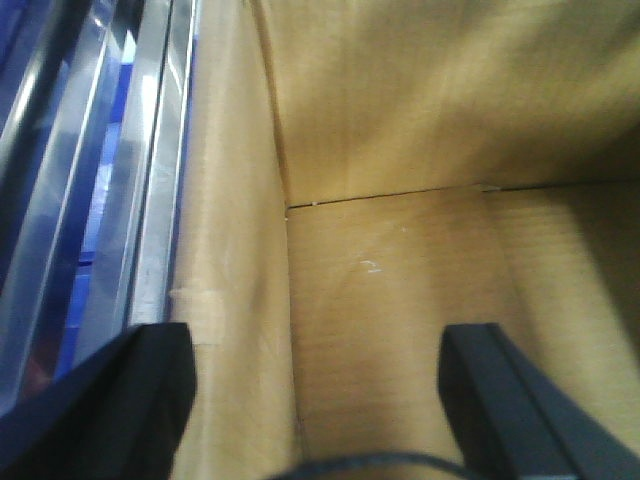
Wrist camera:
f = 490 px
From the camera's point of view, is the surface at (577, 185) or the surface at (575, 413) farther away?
surface at (577, 185)
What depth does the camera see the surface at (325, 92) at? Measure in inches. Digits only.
10.6
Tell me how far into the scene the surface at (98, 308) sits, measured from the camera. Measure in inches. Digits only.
12.7
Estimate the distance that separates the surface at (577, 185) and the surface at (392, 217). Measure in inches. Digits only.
5.6
